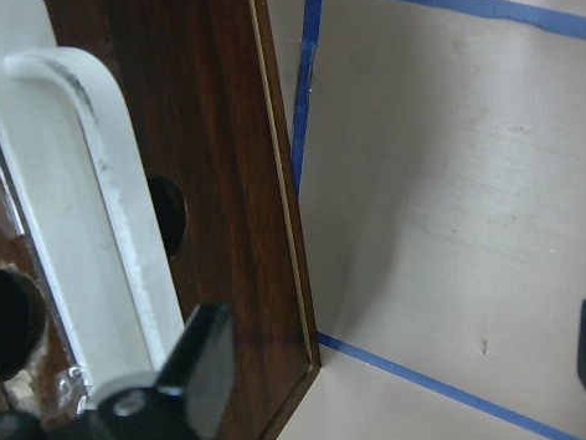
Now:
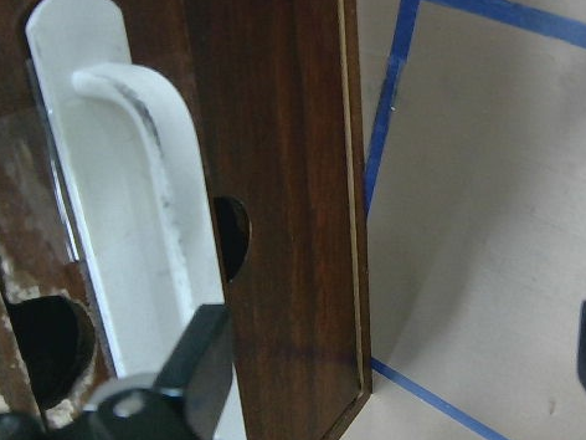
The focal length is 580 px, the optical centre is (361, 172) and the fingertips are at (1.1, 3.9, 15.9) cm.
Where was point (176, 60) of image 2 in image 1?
[99, 48]
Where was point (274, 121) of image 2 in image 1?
[199, 104]
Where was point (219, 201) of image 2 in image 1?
[152, 181]
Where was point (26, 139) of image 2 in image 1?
out of view
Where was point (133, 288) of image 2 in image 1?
[79, 260]
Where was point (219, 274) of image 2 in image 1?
[160, 240]
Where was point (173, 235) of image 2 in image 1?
[113, 196]
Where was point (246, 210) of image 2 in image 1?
[180, 190]
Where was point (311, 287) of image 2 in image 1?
[250, 265]
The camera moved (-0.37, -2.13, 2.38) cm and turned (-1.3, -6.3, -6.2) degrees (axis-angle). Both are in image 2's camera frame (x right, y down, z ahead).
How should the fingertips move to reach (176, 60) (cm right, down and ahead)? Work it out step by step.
In image 1: (99, 48)
Lens distortion: small
With the camera's turn undone = (99, 48) rotated by (1.3, 6.3, 6.2) degrees = (186, 16)
Shift in y = 16 - 60 = -44 px
Pixels from centre = 16 - 172 = -156 px
Depth = (focal length * move down - pixels from centre * move ahead) / shift = (580 * (-2.13) - (-156) * 2.38) / (-44) = (-1235.4 - (-371.28)) / (-44) = -864.12 / (-44) = 19.6 cm
Right of the camera = (x - centre x) * depth / focal length = (176 - 361) * 19.6 / 580 = -6.3 cm
Down from the camera = (y - centre y) * depth / focal length = (60 - 172) * 19.6 / 580 = -3.8 cm
Offset = (right, down, depth) - fingertips = (-6.3, -3.8, 19.6) - (1.1, 3.9, 15.9) = (-7.4, -7.7, 3.7) cm
Between the fingers? no
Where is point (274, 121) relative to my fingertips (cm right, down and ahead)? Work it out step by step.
In image 1: (199, 104)
Lens distortion: small
With the camera's turn undone = (199, 104) rotated by (1.3, 6.3, 6.2) degrees = (274, 79)
Shift in y = 79 - 121 = -42 px
Pixels from centre = 79 - 172 = -93 px
Depth = (focal length * move down - pixels from centre * move ahead) / shift = (580 * (-2.13) - (-93) * 2.38) / (-42) = (-1235.4 - (-221.34)) / (-42) = -1014.06 / (-42) = 24.1 cm
Right of the camera = (x - centre x) * depth / focal length = (274 - 361) * 24.1 / 580 = -3.6 cm
Down from the camera = (y - centre y) * depth / focal length = (121 - 172) * 24.1 / 580 = -2.1 cm
Offset = (right, down, depth) - fingertips = (-3.6, -2.1, 24.1) - (1.1, 3.9, 15.9) = (-4.7, -6.0, 8.2) cm
Between the fingers? no
